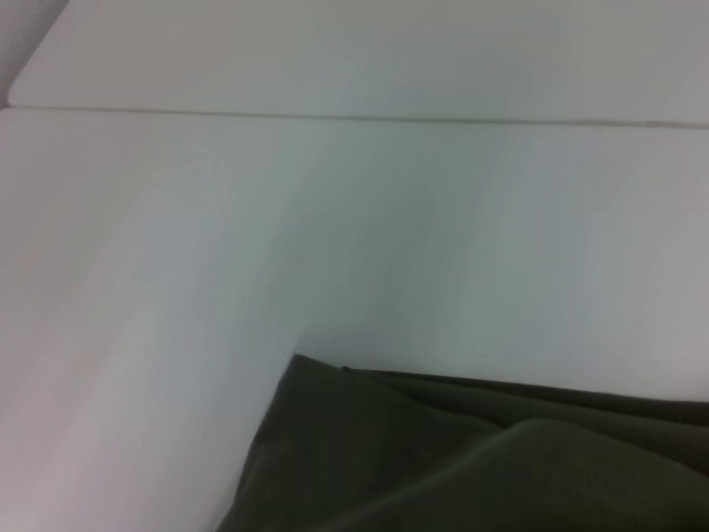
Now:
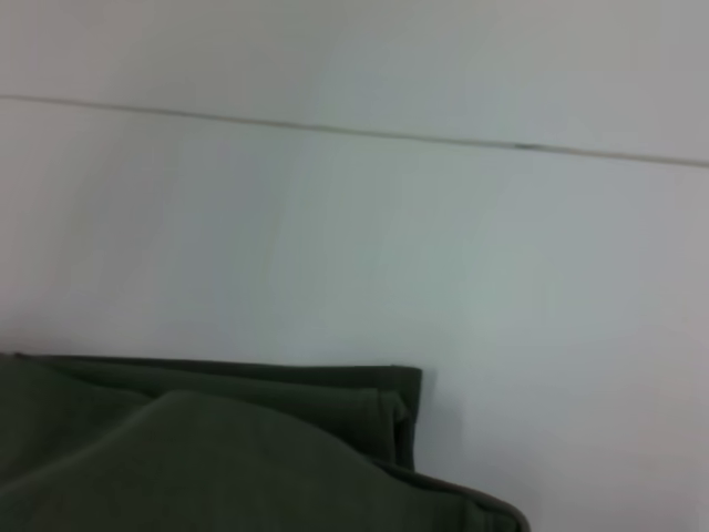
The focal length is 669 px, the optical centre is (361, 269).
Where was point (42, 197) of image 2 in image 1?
[352, 209]
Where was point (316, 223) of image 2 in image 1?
[661, 230]
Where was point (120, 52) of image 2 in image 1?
[416, 61]
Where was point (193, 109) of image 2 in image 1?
[499, 112]
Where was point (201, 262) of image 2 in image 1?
[524, 274]
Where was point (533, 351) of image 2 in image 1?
out of view
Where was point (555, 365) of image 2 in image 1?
out of view
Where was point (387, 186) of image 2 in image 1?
out of view
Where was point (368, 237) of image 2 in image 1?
out of view
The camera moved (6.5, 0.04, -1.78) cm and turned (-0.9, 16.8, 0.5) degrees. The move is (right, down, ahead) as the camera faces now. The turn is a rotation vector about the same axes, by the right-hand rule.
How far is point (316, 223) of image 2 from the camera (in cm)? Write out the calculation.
In image 1: (661, 230)
Lens distortion: small
Corrected for the turn = (661, 230) rotated by (0.9, -16.8, -0.5) degrees = (447, 221)
Parallax in x = 447 − 316 = 131 px
Pixels from centre = 447 − 361 = 86 px
Depth = (focal length × move right − pixels from centre × move ahead) ÷ parallax = (669 × 6.5 − 86 × (-1.78)) ÷ 131 = (4348.5 − (-153.08)) ÷ 131 = 4501.58 ÷ 131 = 34.4 cm
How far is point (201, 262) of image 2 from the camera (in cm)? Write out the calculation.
In image 1: (524, 274)
Lens distortion: small
Corrected for the turn = (524, 274) rotated by (0.9, -16.8, -0.5) degrees = (325, 263)
Parallax in x = 325 − 201 = 124 px
Pixels from centre = 325 − 361 = -36 px
Depth = (focal length × move right − pixels from centre × move ahead) ÷ parallax = (669 × 6.5 − (-36) × (-1.78)) ÷ 124 = (4348.5 − 64.08) ÷ 124 = 4284.42 ÷ 124 = 34.6 cm
